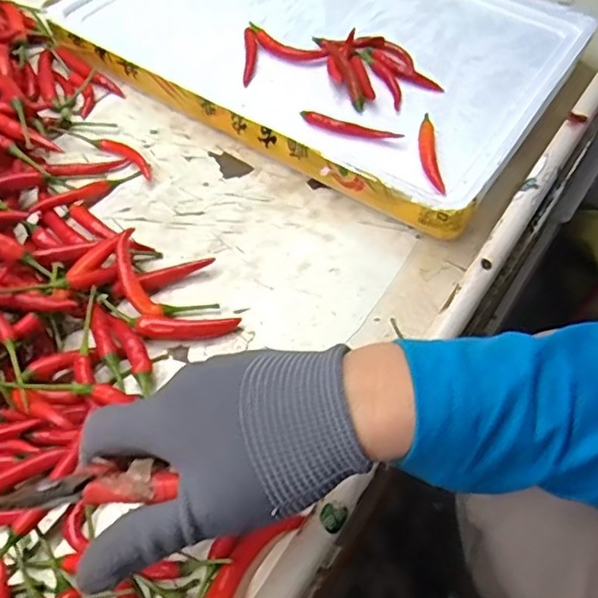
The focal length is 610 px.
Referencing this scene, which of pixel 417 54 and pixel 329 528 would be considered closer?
pixel 329 528

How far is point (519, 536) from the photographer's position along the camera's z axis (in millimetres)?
342

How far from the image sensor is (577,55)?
0.523 metres

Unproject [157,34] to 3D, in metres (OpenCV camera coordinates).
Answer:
(-0.125, -0.237, 0.554)

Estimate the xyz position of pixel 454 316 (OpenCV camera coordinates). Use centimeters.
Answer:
(10.1, 1.2, 38.8)

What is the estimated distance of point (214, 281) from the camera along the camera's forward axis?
419mm

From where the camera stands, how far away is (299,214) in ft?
1.485

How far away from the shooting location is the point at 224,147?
0.490 metres

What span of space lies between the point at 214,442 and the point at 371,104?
331 millimetres

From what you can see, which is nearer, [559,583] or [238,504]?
[238,504]

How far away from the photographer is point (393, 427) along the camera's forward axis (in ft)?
0.771

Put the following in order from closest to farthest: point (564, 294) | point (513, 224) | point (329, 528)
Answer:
point (329, 528), point (513, 224), point (564, 294)

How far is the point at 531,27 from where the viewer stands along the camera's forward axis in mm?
548

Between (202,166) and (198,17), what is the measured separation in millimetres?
184

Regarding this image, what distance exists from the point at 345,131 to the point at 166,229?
152 millimetres

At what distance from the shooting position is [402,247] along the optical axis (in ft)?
1.428

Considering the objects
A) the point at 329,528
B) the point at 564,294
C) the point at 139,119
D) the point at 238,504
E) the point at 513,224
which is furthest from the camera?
the point at 564,294

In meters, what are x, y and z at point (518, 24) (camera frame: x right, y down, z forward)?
(0.206, -0.257, 0.550)

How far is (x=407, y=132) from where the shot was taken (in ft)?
1.482

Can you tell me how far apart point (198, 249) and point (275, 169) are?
3.68 inches

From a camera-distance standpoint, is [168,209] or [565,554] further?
[168,209]

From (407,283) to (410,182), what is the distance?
0.247ft

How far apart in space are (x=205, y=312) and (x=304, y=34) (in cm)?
28.9
